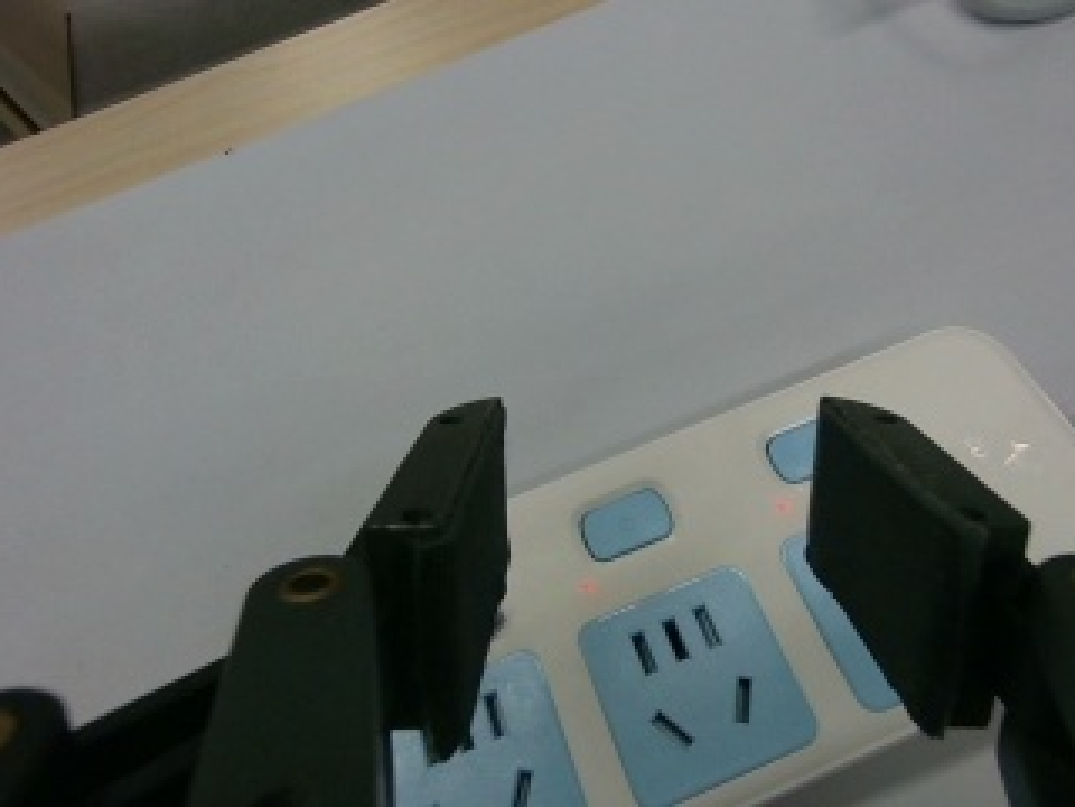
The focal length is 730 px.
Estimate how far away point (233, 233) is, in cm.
25.0
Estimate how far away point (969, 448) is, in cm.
14.9
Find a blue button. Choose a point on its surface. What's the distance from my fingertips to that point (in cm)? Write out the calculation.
Where the fingertips would meet: at (663, 452), depth ≈ 11.4 cm
Blue button: at (629, 522), depth ≈ 14.9 cm
Ahead = object depth - fingertip depth = 14.9 - 11.4 = 3.5 cm
Right of the fingertips ≈ -0.4 cm
Down from the fingertips ≈ 1.7 cm
Straight-line distance = √(ahead² + right² + down²) = √(3.5² + (-0.4)² + 1.7²) = 3.9 cm
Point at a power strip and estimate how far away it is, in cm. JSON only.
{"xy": [686, 687], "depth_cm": 13.2}
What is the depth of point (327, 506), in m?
0.192
